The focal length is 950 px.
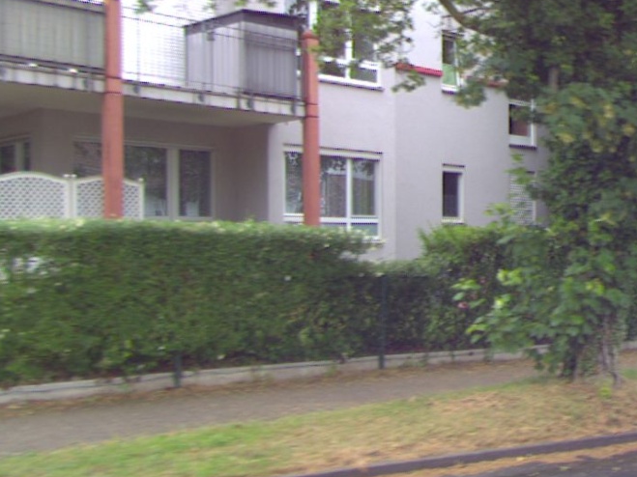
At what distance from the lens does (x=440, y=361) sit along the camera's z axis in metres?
11.6

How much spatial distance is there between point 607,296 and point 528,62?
7.62 feet

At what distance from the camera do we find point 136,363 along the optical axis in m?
10.5

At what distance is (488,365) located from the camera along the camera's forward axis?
11234mm

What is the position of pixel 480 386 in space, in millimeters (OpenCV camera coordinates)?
(1550, 1368, 9023)

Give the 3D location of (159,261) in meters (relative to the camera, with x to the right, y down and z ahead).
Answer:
(-1.58, 0.23, 10.47)

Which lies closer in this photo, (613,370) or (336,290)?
(613,370)

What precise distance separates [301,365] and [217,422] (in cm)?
335

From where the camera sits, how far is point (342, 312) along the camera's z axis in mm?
11776

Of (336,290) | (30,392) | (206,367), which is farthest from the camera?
(336,290)

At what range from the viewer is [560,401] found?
332 inches

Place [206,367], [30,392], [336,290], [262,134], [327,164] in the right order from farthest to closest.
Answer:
1. [327,164]
2. [262,134]
3. [336,290]
4. [206,367]
5. [30,392]

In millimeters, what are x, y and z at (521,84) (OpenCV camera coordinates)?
(1990, -1470, 9245)

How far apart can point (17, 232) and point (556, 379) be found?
526 centimetres

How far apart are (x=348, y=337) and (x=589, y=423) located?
415 centimetres

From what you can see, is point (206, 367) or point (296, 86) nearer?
point (206, 367)

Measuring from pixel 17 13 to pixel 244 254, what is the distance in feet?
15.8

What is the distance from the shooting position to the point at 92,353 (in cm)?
1035

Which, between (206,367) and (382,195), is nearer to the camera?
(206,367)

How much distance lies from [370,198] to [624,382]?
384 inches

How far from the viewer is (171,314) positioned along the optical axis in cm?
1055

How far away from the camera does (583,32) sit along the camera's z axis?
896cm

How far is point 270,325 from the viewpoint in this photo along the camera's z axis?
36.7 ft
